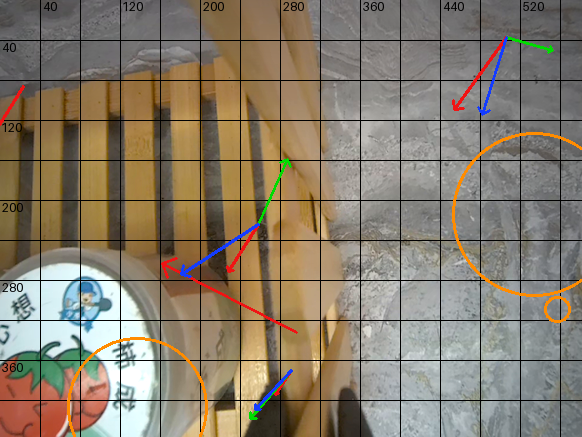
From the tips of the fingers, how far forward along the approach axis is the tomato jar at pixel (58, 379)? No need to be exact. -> around 0.03 m
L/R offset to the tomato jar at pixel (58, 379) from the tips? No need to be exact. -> left: 0.09 m
